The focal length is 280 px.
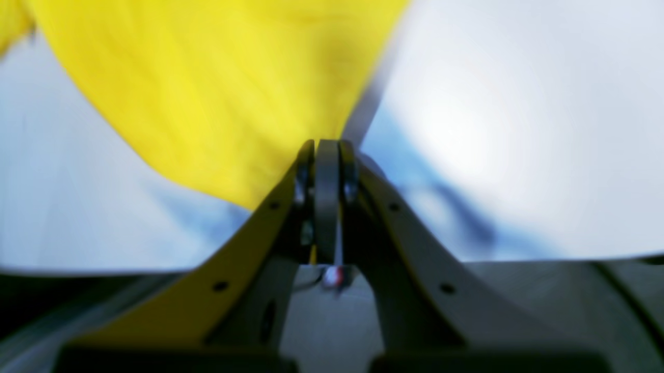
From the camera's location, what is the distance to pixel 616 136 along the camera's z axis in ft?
0.360

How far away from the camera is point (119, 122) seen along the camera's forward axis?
0.155 m

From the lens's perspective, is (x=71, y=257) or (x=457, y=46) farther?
(x=71, y=257)

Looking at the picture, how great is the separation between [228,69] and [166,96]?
0.037m

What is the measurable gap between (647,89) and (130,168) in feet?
0.801

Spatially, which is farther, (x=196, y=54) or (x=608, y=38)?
(x=196, y=54)

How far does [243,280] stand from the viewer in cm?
6.0

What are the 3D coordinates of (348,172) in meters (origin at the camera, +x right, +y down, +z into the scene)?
(0.005, -0.005, 0.095)

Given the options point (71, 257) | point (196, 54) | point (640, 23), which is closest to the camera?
point (640, 23)

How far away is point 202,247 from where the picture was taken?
16.6cm

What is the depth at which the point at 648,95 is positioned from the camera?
0.339ft

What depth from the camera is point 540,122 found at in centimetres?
11.6

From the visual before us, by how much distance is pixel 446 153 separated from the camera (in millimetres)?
128

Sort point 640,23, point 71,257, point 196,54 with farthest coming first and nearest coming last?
1. point 71,257
2. point 196,54
3. point 640,23

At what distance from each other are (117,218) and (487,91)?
21.6 cm

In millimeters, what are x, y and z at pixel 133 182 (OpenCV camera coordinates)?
(-118, -3, 167)

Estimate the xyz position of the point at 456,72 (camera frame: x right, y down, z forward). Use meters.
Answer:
(0.052, -0.048, 0.119)

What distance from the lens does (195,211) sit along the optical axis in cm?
16.2

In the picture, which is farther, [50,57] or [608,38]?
[50,57]

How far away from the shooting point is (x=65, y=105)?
16.4cm

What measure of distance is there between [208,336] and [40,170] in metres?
0.217

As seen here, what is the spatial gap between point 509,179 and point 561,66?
48mm

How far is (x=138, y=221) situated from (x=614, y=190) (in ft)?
0.799
